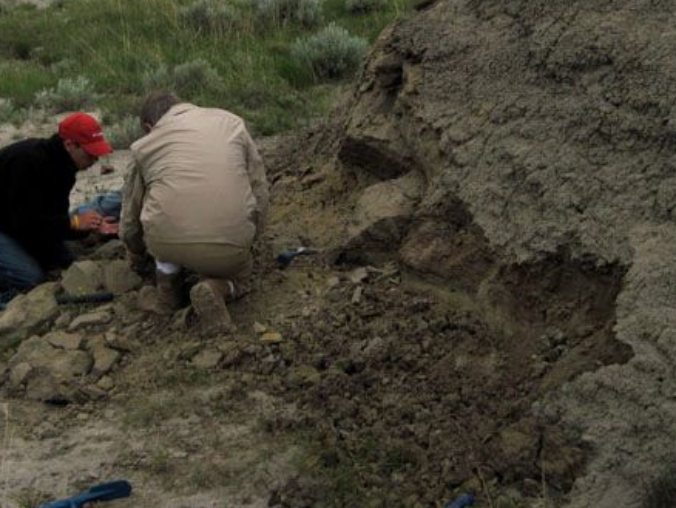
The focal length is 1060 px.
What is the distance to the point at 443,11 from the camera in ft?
20.9

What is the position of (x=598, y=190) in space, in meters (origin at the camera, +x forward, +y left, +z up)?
(4.67, -1.11, 0.28)

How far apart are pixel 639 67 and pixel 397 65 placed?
1.66 metres

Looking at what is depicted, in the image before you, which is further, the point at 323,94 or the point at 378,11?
the point at 378,11

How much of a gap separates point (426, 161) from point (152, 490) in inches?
97.2

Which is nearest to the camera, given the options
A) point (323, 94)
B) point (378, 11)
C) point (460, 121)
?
point (460, 121)

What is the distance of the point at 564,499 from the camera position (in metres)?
3.74

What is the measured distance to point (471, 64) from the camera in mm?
5809

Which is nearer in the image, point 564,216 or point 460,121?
point 564,216

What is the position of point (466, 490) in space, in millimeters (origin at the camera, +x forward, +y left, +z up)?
(3843, -447, -829)

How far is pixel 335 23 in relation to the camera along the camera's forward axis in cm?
1232

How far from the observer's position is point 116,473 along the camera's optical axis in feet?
13.8

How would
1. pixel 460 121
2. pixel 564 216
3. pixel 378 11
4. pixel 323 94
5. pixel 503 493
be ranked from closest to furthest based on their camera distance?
pixel 503 493 → pixel 564 216 → pixel 460 121 → pixel 323 94 → pixel 378 11

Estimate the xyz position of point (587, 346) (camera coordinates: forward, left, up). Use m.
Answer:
(4.28, -0.97, -0.36)

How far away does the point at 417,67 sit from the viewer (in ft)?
20.0

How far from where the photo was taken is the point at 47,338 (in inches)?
207

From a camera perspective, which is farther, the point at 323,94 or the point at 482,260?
the point at 323,94

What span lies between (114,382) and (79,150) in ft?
4.87

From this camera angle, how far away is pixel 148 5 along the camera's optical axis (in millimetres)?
13293

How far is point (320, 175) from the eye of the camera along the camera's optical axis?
6.67 m

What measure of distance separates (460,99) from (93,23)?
26.6 feet

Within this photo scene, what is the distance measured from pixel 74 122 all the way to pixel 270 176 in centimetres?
180

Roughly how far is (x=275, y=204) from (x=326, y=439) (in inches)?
104
